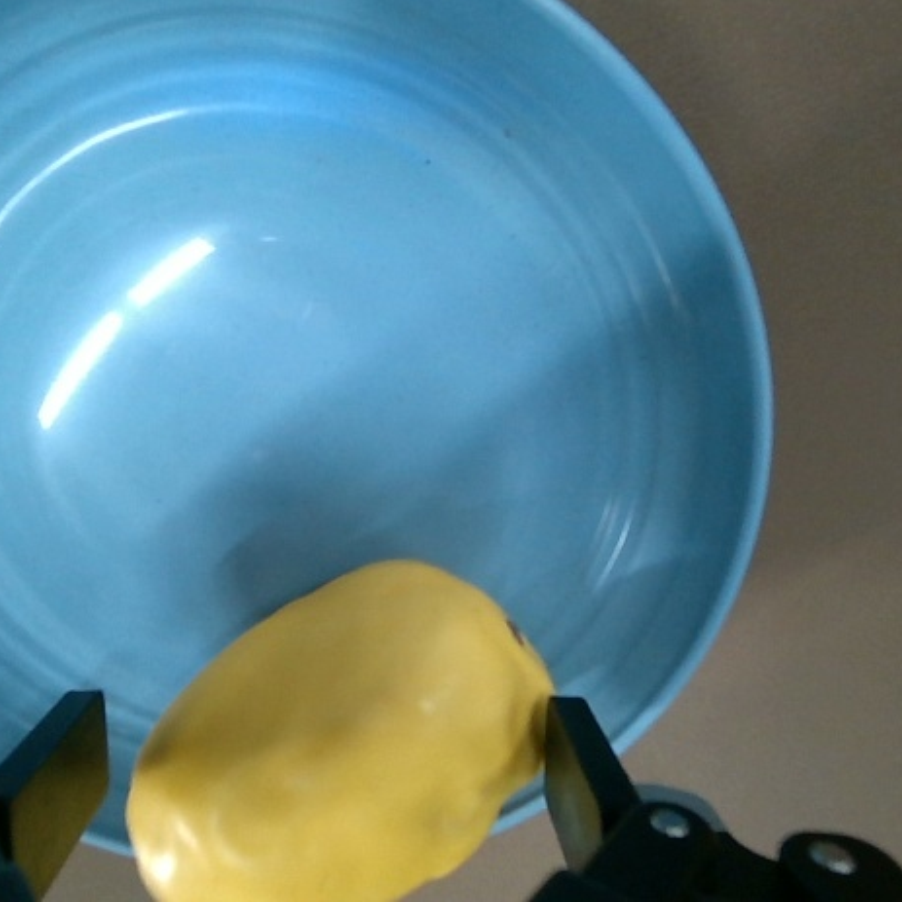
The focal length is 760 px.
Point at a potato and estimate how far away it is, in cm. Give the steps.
Location: (341, 745)
Edges: (136, 860), (535, 651)
Size in the image = √((535 - 136)² + (860 - 651)²) = 450 px
Actual size ≈ 8.1 cm
Distance from the camera = focal length · actual size / size in the image = 760 · 8.1 / 450 = 13.7 cm
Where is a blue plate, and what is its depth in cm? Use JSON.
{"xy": [244, 262], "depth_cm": 15.4}
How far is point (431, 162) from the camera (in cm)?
14.6
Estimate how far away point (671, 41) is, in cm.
13.5
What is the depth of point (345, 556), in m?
0.174
